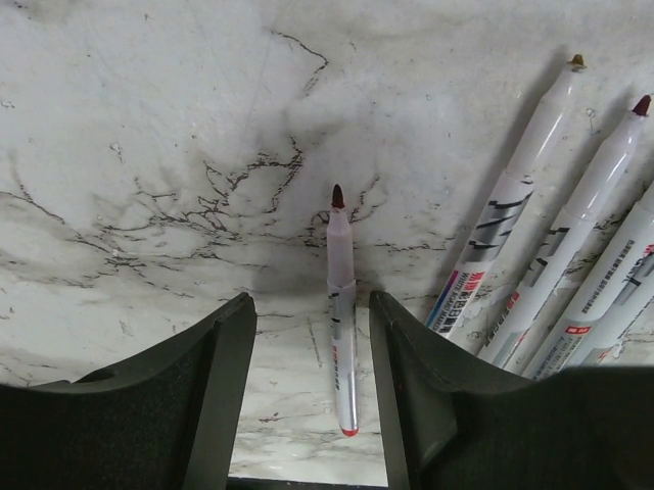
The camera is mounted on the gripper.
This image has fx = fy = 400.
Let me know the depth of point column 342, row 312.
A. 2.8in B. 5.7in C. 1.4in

B

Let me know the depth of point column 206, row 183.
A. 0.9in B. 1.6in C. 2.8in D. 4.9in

D

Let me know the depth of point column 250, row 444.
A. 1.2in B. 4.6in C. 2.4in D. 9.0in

D

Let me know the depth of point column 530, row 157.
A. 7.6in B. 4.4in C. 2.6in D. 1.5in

B

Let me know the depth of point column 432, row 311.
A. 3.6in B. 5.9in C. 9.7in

B

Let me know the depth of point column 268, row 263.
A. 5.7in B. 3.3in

A

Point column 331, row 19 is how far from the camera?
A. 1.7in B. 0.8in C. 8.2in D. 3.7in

D

